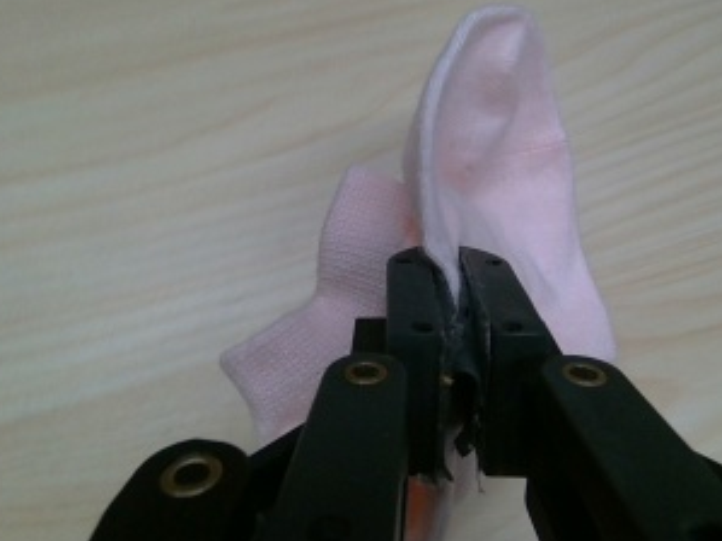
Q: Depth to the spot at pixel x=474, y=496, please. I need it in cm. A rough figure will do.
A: 14
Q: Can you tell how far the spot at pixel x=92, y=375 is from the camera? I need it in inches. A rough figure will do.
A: 6
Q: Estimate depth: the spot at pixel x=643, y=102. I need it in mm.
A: 191
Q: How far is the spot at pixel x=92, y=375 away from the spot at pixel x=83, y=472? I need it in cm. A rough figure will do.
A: 3
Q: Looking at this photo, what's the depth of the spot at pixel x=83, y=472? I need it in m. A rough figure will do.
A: 0.15
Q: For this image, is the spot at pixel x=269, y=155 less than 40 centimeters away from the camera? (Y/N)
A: Y
